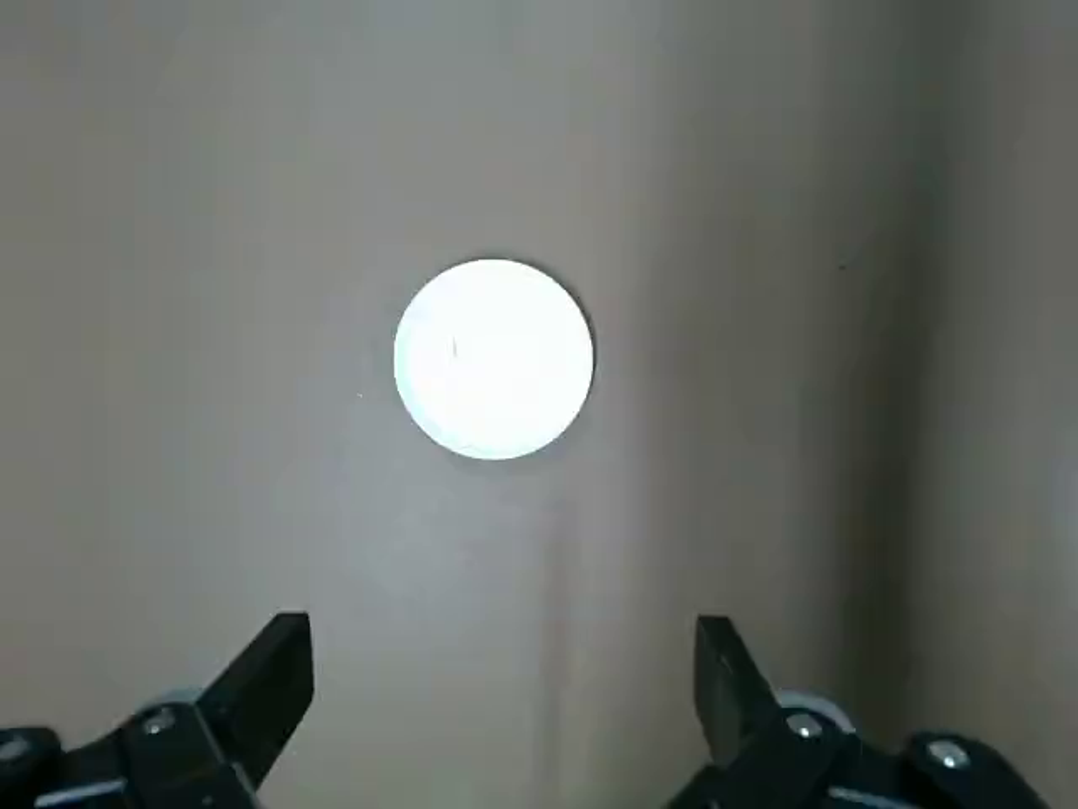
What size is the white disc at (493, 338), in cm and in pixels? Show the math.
Actual span ≈ 18.4 cm
Opposite edges: (493, 260), (493, 459)
Span in the image = 459 − 260 = 199 px
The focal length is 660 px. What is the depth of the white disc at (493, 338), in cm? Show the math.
Distance from the camera = focal length × actual span ÷ span in the image = 660 × 18.4 ÷ 199 = 61.0 cm
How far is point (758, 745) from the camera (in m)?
0.091
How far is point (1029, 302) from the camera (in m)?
0.611
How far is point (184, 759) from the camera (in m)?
0.089
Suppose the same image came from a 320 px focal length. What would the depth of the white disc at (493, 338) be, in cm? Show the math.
Distance from the camera = focal length × actual span ÷ span in the image = 320 × 18.4 ÷ 199 = 29.6 cm
